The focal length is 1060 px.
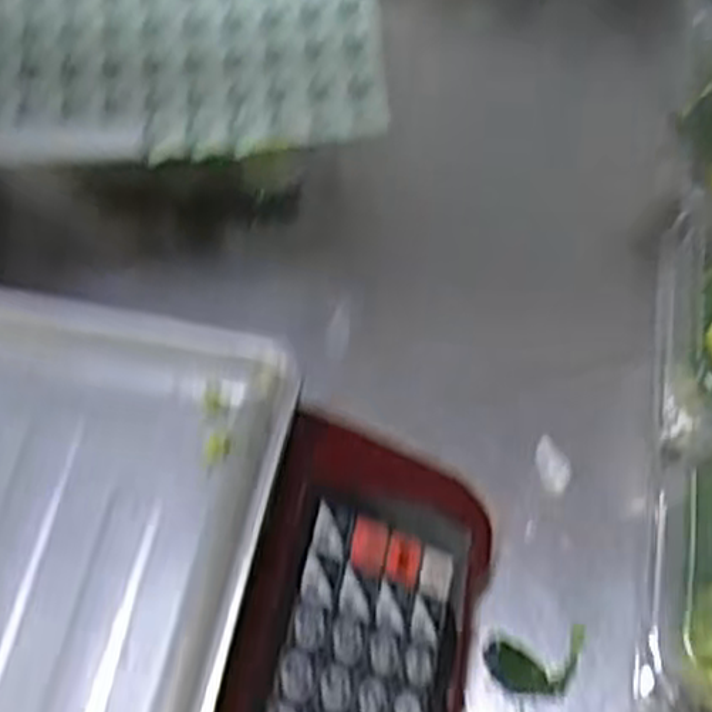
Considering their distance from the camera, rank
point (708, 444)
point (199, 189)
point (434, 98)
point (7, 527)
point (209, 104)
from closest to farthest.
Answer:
point (7, 527)
point (708, 444)
point (209, 104)
point (199, 189)
point (434, 98)

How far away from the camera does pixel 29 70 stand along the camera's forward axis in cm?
55.8

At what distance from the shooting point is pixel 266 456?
0.45 meters

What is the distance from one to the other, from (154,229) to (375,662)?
0.31 m

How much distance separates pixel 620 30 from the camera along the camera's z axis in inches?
29.55

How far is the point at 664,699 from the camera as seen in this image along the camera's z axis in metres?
0.45

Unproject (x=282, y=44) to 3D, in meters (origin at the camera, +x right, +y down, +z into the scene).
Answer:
(-0.037, -0.160, 0.569)

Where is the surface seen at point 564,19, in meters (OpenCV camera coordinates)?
(0.145, -0.231, 0.742)

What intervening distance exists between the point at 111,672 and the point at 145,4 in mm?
355

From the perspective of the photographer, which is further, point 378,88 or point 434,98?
point 434,98

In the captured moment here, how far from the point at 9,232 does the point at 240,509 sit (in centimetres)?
26.6

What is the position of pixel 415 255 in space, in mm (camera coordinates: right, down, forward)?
(51, -84, 898)

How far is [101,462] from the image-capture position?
0.45 m

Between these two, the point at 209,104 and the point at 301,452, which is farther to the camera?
the point at 209,104

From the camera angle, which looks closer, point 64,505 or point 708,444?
point 64,505

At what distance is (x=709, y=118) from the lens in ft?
1.88

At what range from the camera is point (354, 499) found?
47.7cm

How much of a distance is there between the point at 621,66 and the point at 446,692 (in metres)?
0.49

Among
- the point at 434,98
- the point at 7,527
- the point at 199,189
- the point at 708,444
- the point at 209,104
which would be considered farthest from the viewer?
the point at 434,98

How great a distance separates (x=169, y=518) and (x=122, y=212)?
0.838 ft

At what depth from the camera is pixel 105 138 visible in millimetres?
540

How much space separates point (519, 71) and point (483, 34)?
0.138 feet

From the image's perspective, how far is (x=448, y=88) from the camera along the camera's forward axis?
79.0 centimetres
